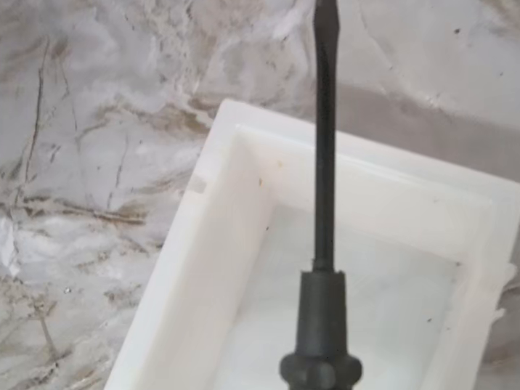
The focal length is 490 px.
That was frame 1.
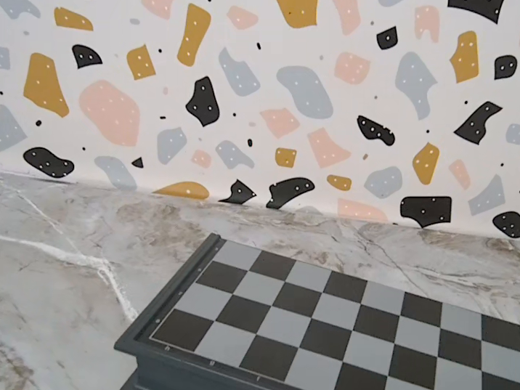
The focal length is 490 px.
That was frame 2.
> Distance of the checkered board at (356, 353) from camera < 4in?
No.
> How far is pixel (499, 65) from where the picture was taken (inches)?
18in.
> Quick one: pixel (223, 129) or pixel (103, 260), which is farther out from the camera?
Pixel (223, 129).
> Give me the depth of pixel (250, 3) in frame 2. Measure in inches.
18in.
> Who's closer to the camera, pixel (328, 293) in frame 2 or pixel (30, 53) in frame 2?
Pixel (328, 293) in frame 2.
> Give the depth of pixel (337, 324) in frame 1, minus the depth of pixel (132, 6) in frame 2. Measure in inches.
-15in.
